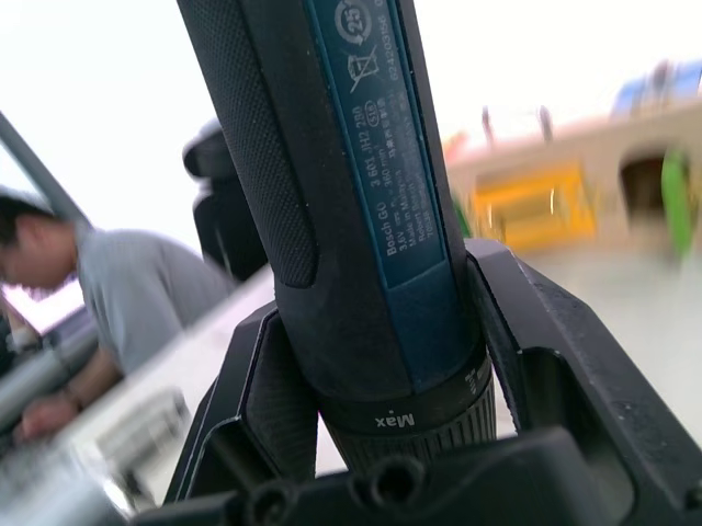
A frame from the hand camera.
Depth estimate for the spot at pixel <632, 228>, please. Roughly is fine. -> The depth is 37cm.
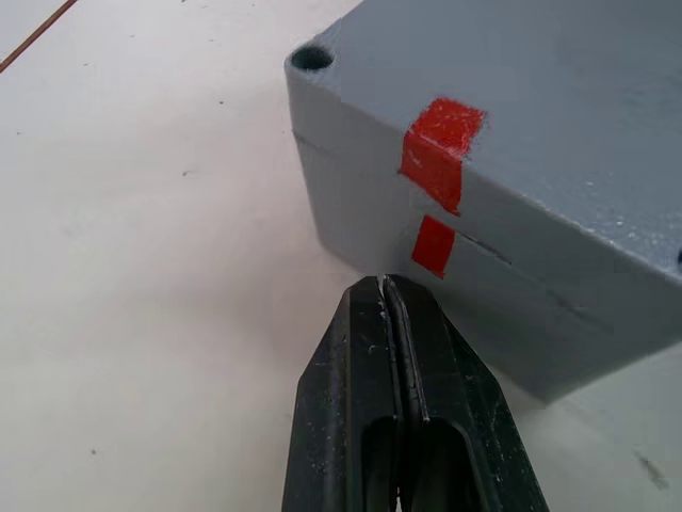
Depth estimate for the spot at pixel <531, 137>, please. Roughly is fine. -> The depth is 6cm.
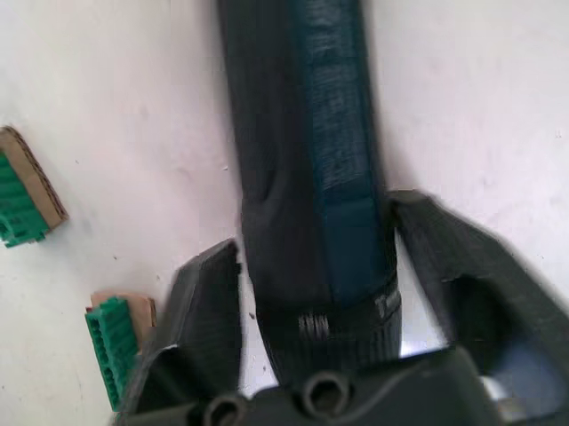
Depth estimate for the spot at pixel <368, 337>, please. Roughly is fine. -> The depth is 8cm.
